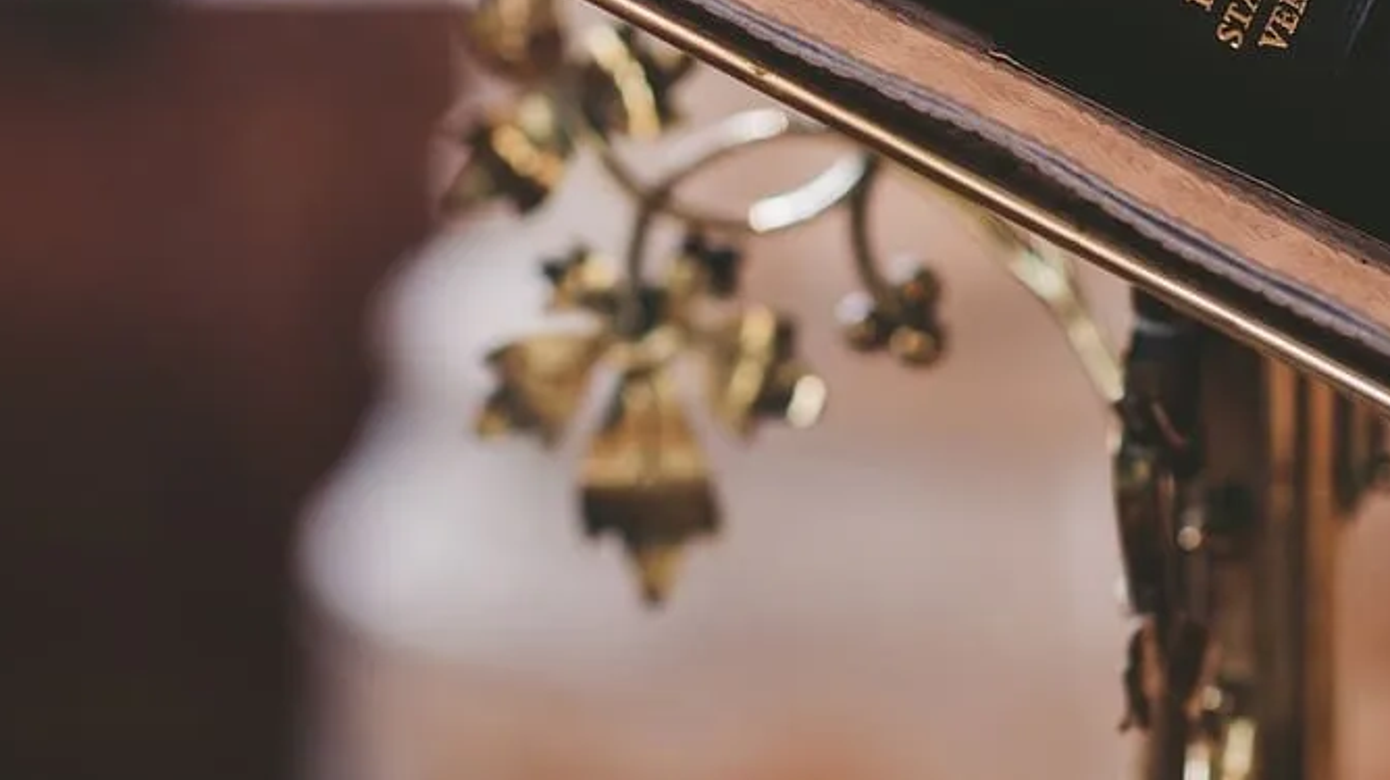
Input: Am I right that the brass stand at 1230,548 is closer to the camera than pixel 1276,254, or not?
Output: no
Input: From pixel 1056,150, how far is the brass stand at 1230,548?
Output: 16.8 cm
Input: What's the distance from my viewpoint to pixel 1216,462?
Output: 89.5 cm
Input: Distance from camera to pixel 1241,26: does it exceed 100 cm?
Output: no
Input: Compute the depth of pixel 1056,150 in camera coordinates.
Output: 75.5 cm
